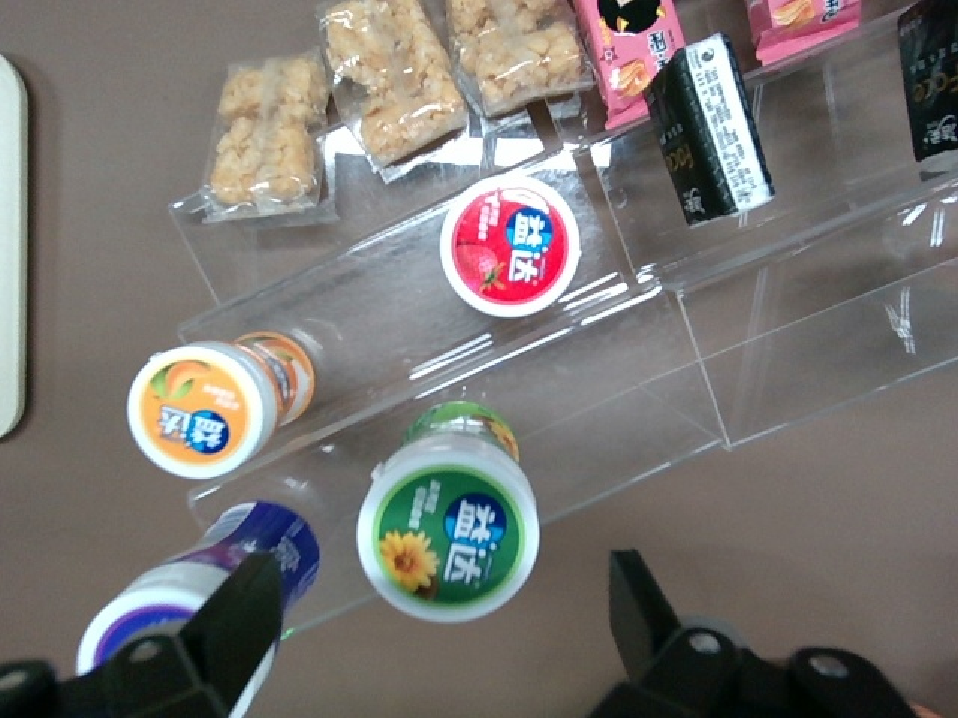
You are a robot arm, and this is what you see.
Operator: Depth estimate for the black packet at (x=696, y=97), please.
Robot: 24.4 centimetres
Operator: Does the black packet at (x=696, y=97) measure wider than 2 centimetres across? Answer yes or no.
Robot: Yes
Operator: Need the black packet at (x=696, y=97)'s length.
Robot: 7.3 centimetres
